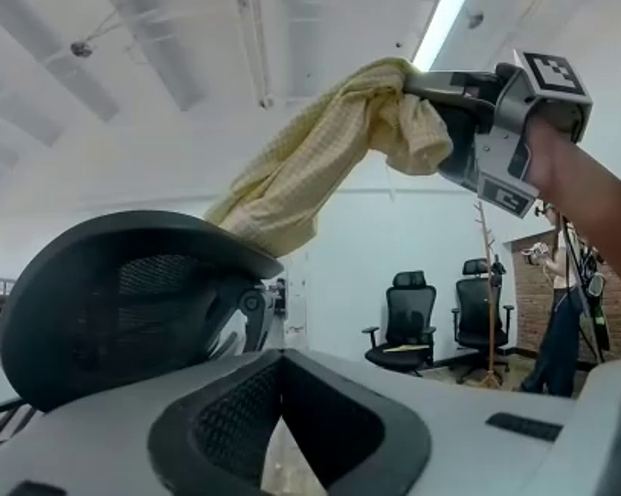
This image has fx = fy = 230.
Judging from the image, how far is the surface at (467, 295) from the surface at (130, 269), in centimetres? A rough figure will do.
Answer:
295
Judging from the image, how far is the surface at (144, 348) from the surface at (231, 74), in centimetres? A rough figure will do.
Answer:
321
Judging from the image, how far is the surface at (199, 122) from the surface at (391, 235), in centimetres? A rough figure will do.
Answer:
304
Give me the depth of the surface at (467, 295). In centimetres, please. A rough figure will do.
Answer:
235
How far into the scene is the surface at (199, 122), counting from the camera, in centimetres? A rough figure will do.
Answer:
277
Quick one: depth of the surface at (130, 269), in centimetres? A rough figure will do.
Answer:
12
